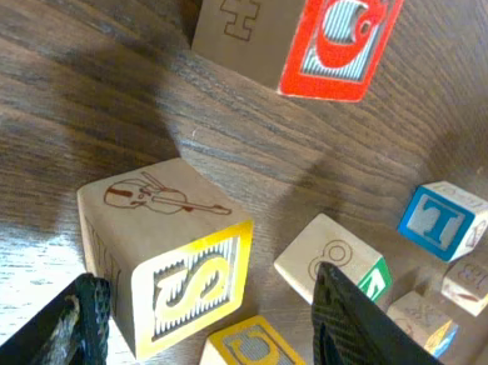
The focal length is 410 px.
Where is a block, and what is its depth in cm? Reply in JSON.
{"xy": [165, 229], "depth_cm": 8.6}
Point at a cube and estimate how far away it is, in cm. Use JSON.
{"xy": [447, 219], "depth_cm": 20.7}
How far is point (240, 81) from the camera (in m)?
0.114
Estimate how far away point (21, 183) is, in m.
0.090
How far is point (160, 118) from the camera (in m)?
0.104
